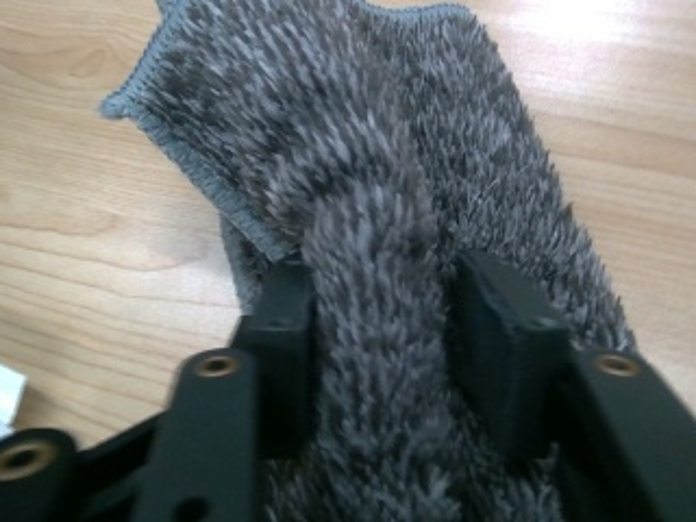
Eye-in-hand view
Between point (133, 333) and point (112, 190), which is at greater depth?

point (112, 190)

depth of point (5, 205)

approximately 15.6 cm

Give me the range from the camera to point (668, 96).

approximately 14.2 cm

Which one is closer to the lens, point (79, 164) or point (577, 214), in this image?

point (577, 214)

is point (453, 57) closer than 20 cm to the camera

yes

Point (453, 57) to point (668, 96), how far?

approximately 7.0 cm

